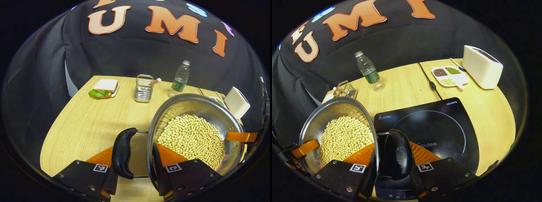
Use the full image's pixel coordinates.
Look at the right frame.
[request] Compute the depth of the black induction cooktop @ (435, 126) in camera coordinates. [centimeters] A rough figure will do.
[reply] About 22 centimeters.
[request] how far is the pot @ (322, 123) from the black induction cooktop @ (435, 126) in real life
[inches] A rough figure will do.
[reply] ~13 inches
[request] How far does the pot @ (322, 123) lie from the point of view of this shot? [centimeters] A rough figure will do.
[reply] I'd estimate 17 centimeters.
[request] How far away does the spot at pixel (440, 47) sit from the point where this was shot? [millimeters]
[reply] Depth: 468 millimeters.
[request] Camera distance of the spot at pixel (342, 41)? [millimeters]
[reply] Approximately 322 millimeters.
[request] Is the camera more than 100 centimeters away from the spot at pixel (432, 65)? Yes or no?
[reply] No.
